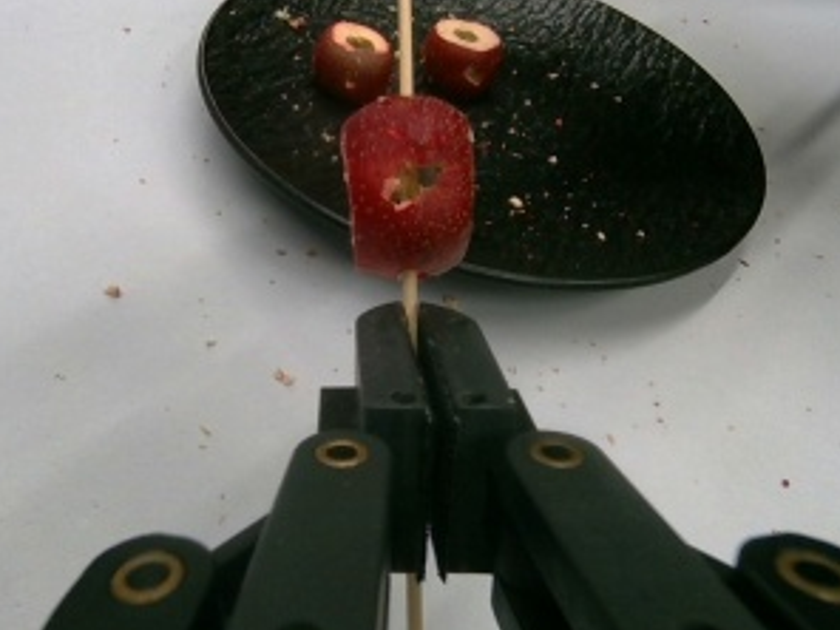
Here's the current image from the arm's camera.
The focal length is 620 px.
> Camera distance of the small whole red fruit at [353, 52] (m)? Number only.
0.217
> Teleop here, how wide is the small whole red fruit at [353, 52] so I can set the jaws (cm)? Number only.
2.7
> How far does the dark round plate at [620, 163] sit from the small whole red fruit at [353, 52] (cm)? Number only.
10.6
